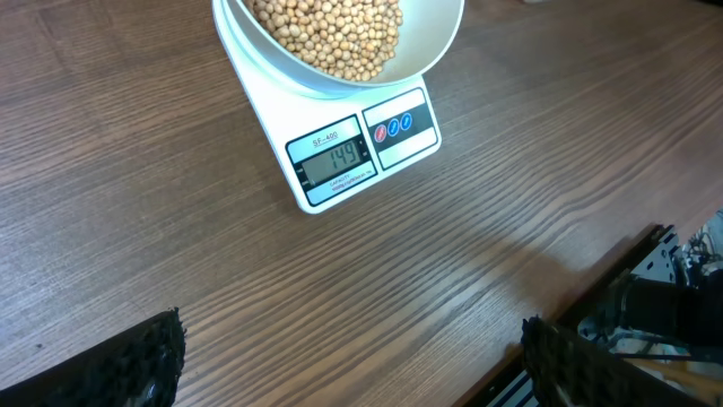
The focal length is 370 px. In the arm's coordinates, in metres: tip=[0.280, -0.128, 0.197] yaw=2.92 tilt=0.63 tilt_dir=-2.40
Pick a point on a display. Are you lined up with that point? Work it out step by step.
Display: at (340, 158)
Spot straight below the gripper: (258, 257)
Error right in the picture ≈ 0.062 m
Error up in the picture ≈ 0.081 m
Picture right, in the arm's axes = (cos(yaw), sin(yaw)) = (cos(2.92), sin(2.92)) = (-0.976, 0.220)
Picture up, in the arm's axes = (-sin(yaw), cos(yaw)) = (-0.220, -0.976)
Move = error right · picture right + error up · picture up = 0.062 · (-0.976, 0.220) + 0.081 · (-0.220, -0.976) = (-0.078, -0.065) m
Target = tip + move = (0.280, -0.128) + (-0.078, -0.065) = (0.202, -0.193) m
Length of the move = √((-0.078)² + (-0.065)²) = 0.102 m
Lined up (within 0.02 m)? 0.102 ≥ 0.02, so no
